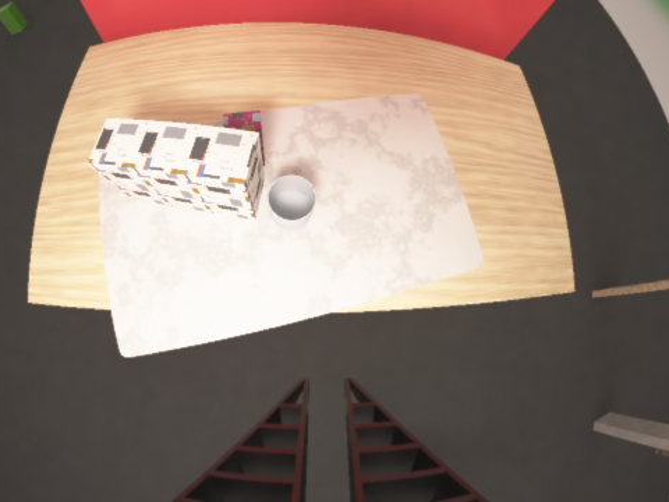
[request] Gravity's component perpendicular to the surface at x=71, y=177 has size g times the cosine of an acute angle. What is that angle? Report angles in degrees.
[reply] 0°
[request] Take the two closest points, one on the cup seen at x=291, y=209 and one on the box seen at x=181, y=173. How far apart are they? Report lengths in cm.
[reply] 1.6 cm
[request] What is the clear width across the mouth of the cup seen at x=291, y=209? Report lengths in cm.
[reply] 6.4 cm
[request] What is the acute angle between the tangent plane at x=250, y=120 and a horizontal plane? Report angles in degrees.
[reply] 0°
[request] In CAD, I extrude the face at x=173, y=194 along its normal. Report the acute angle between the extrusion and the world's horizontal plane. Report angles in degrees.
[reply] 0°
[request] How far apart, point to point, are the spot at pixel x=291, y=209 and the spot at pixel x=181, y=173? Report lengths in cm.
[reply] 19.0 cm
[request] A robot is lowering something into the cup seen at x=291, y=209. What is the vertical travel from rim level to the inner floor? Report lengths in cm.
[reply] 5.5 cm
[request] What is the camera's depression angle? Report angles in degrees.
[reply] 76°
